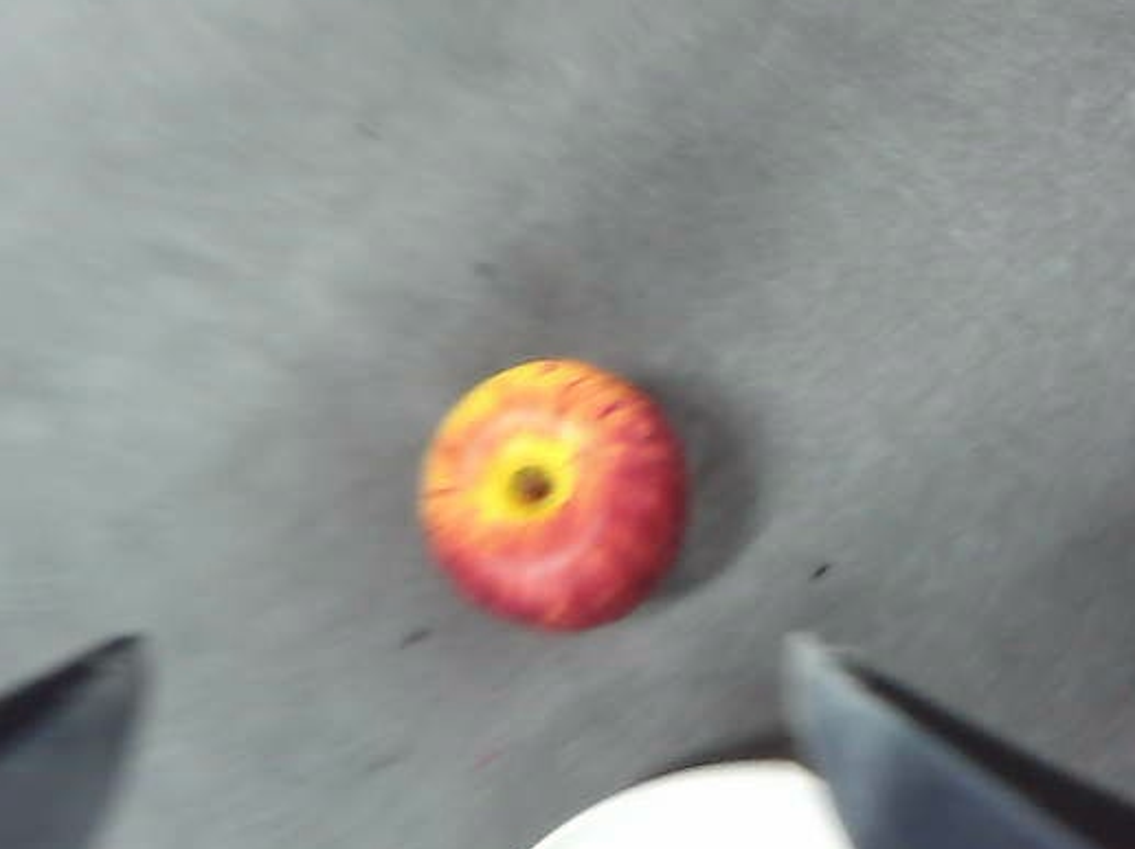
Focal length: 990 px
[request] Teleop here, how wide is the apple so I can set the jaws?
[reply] approx. 6.9 centimeters
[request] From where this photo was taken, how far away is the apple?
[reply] approx. 24.2 centimeters
